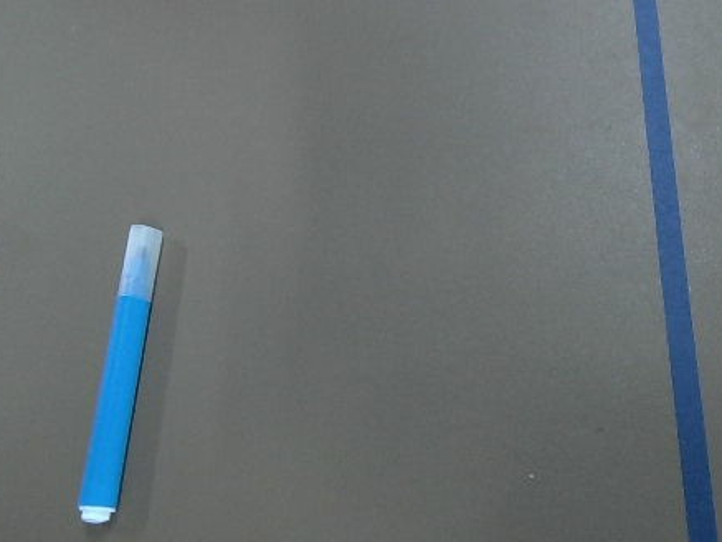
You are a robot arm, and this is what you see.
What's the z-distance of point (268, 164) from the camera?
Point (268, 164) is at a depth of 37.5 centimetres.

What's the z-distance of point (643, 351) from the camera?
Point (643, 351) is at a depth of 30.0 centimetres.

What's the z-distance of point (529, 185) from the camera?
Point (529, 185) is at a depth of 33.6 centimetres.

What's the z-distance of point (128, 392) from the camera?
Point (128, 392) is at a depth of 34.5 centimetres.

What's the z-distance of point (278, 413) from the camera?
Point (278, 413) is at a depth of 33.1 centimetres.

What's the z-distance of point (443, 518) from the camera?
Point (443, 518) is at a depth of 29.9 centimetres.

